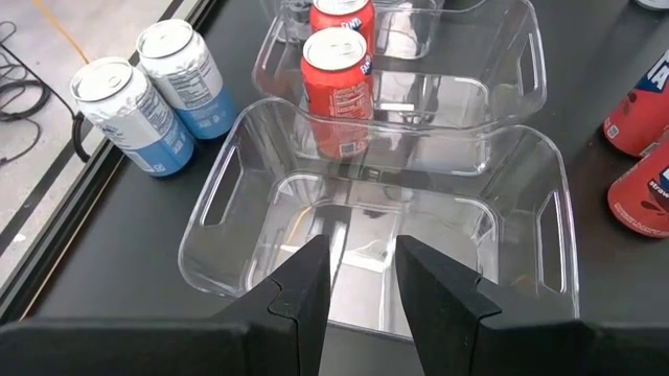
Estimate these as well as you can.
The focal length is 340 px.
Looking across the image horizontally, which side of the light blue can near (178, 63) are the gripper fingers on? right
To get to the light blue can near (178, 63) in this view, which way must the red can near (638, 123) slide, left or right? left
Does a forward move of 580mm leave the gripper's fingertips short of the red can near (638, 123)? No.
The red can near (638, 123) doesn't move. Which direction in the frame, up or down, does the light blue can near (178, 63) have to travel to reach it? down
